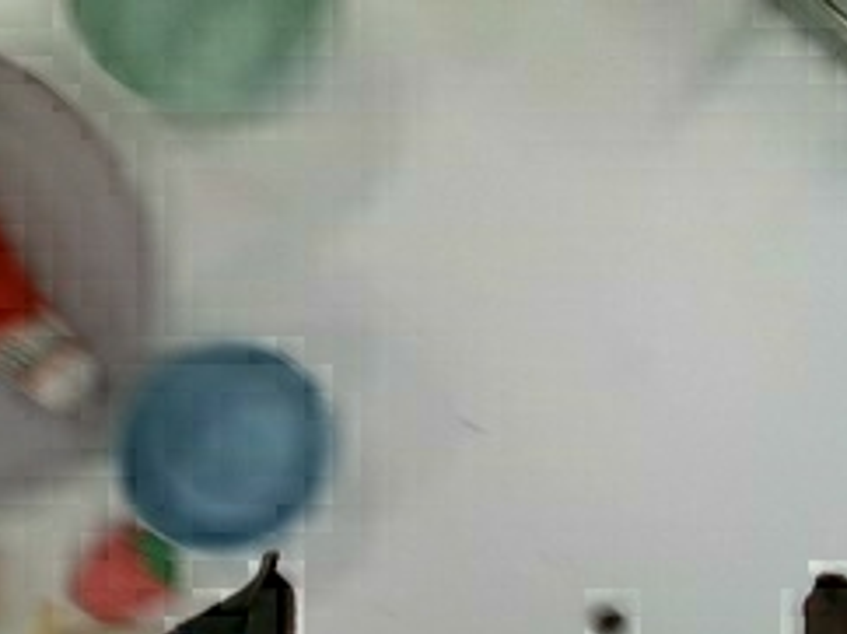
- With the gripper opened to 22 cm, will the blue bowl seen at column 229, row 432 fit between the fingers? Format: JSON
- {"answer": true}
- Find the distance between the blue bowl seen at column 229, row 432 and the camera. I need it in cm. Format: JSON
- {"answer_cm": 49.3}
